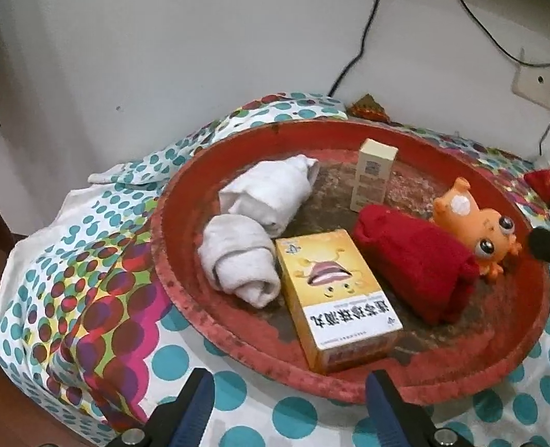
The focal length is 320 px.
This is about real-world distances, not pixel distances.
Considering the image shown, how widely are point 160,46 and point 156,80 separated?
73 millimetres

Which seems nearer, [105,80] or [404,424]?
[404,424]

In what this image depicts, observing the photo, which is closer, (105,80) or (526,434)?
(526,434)

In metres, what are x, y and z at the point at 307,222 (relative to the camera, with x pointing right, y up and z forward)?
(0.027, 0.001, 0.271)

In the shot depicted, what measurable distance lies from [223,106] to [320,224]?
38.8cm

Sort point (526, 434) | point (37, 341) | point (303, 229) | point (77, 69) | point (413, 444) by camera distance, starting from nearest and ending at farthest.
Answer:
point (413, 444), point (526, 434), point (303, 229), point (37, 341), point (77, 69)

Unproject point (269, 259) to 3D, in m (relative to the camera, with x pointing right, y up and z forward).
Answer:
(-0.004, -0.023, 0.198)

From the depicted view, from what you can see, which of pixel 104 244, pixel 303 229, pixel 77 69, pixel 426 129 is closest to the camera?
pixel 303 229

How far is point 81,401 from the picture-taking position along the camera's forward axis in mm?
272

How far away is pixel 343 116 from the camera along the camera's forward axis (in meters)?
0.425

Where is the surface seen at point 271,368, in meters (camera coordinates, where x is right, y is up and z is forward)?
(-0.002, -0.064, 0.131)

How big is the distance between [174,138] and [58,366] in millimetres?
501

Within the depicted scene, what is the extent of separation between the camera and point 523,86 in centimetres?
35.9

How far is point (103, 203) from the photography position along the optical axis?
56.9cm

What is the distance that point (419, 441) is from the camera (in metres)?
0.061

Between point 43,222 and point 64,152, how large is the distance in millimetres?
420

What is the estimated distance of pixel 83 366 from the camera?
17.1 cm

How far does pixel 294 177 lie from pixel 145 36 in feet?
1.614

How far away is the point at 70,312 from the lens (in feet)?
1.048

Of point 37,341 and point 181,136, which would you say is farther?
point 181,136

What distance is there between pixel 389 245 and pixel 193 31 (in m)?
0.505

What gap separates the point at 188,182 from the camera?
276mm

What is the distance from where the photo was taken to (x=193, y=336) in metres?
0.185
